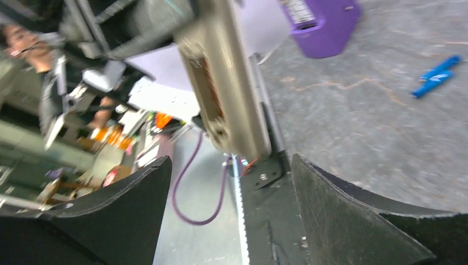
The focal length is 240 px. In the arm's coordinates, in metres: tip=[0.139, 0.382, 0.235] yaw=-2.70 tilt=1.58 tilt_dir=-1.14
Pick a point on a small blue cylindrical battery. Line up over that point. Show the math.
Small blue cylindrical battery: pixel (439, 78)
Going straight down, the gripper lands at: (371, 237)
Gap right in the picture ≈ 0.142 m
Gap up in the picture ≈ 0.149 m
Picture right, in the arm's axes = (cos(yaw), sin(yaw)) = (cos(-2.70), sin(-2.70)) = (-0.904, -0.427)
Picture up, in the arm's axes = (-sin(yaw), cos(yaw)) = (0.427, -0.904)
Move = gap right · picture right + gap up · picture up = 0.142 · (-0.904, -0.427) + 0.149 · (0.427, -0.904) = (-0.065, -0.195) m
New position = tip + move = (0.139, 0.382) + (-0.065, -0.195) = (0.074, 0.187) m
Distance to move = √((-0.065)² + (-0.195)²) = 0.206 m
Lined up already (within 0.02 m)? 0.206 ≥ 0.02, so no
